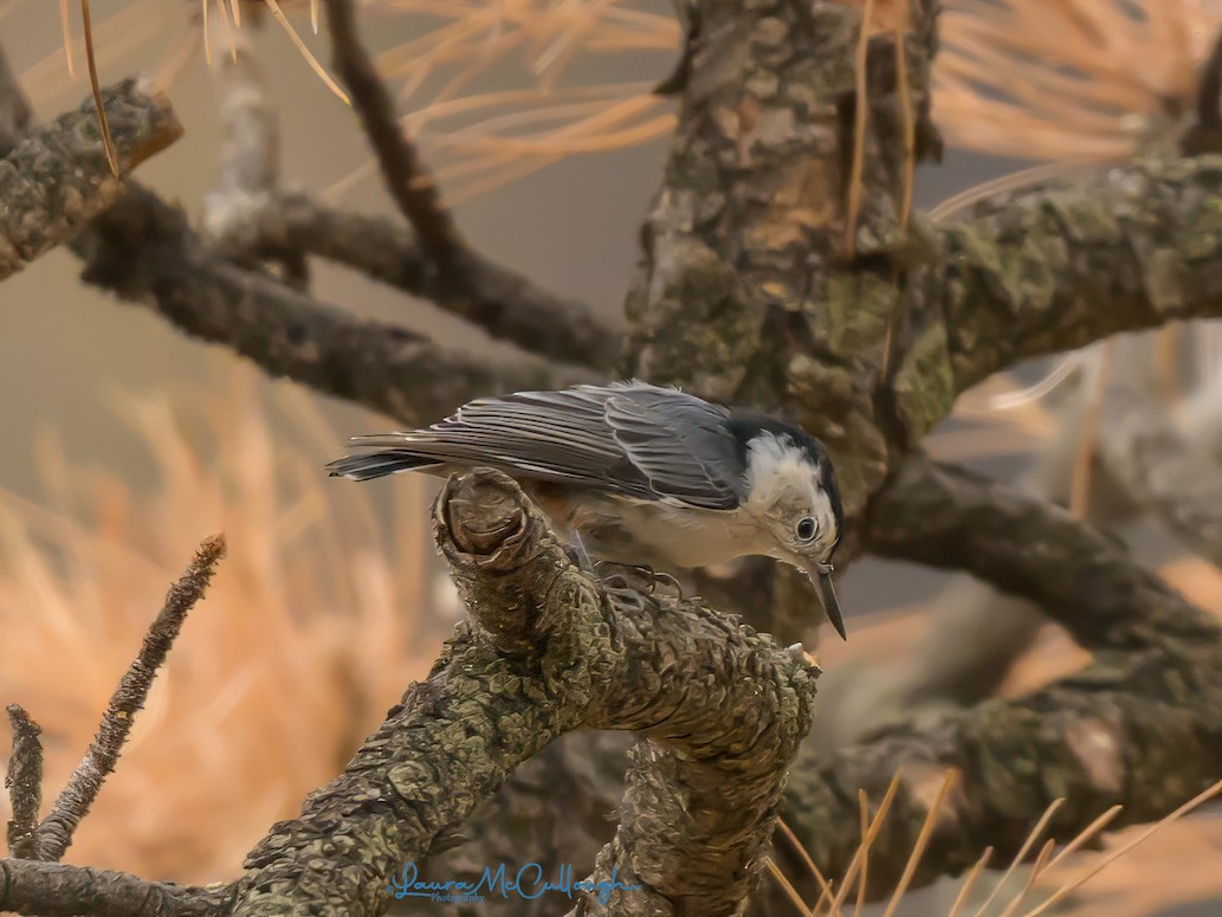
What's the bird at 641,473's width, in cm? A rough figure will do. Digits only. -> 5
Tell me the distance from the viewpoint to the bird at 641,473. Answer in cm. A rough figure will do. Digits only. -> 56
